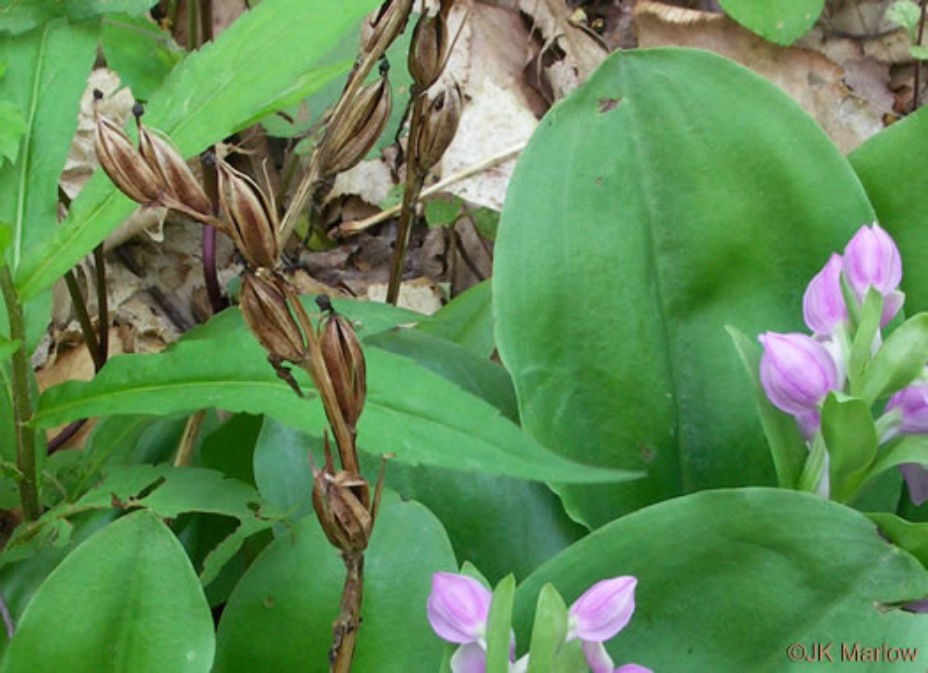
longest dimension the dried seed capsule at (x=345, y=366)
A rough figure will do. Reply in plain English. The longest measurement of the dried seed capsule at (x=345, y=366) is around 2 centimeters.
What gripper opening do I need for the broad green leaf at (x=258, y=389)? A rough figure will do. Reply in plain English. The estimated width of the broad green leaf at (x=258, y=389) is 2 centimeters.
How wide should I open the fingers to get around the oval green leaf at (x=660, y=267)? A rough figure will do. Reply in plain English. The width of the oval green leaf at (x=660, y=267) is 7 centimeters.
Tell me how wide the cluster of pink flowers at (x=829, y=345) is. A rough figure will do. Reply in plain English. The cluster of pink flowers at (x=829, y=345) has a width of 3 centimeters.
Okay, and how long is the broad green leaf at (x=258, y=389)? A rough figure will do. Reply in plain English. The estimated length of the broad green leaf at (x=258, y=389) is 13 centimeters.
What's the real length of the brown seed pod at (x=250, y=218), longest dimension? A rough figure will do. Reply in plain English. The longest measurement of the brown seed pod at (x=250, y=218) is around 2 centimeters.
